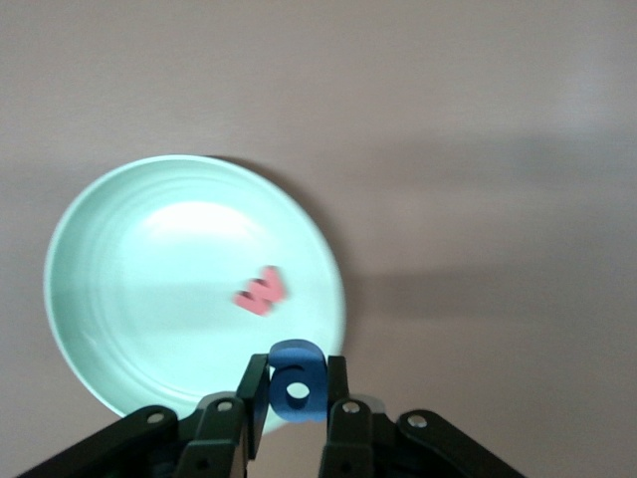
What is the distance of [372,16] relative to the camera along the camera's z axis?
238 mm

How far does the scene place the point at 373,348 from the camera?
10.98 inches

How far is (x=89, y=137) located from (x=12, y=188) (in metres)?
0.07

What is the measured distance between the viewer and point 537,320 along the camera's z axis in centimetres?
26.6

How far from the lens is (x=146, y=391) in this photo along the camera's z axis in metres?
0.28

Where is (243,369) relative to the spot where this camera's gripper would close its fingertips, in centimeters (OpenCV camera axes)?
(-4.7, 3.0, 11.7)

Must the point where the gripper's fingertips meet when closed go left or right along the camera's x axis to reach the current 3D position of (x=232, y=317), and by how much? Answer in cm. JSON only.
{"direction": "left", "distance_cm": 5.3}

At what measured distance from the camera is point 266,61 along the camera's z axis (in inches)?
9.72

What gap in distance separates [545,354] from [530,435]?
0.07 m

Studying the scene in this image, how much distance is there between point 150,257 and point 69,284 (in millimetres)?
58

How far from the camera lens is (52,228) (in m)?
0.28

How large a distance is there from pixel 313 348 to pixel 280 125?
0.16 m

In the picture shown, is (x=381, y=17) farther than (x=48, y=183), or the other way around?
(x=48, y=183)

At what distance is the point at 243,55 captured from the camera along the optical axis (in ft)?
0.81

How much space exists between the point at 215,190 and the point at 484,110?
18.0cm

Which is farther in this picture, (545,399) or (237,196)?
(545,399)

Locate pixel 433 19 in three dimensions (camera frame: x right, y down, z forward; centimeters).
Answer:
(6.9, -13.8, 23.6)

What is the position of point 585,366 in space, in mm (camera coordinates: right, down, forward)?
(187, 88, 271)

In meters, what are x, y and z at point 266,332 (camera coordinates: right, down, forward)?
(-0.039, 0.063, 0.274)

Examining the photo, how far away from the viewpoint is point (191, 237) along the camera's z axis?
267mm

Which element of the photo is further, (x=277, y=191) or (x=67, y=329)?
(x=67, y=329)

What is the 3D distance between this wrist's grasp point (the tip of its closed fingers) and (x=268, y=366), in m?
0.02

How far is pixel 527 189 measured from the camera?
0.25 meters

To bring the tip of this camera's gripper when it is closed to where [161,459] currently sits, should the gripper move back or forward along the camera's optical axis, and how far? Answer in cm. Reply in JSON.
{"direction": "back", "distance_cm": 5.9}

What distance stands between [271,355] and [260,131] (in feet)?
0.52
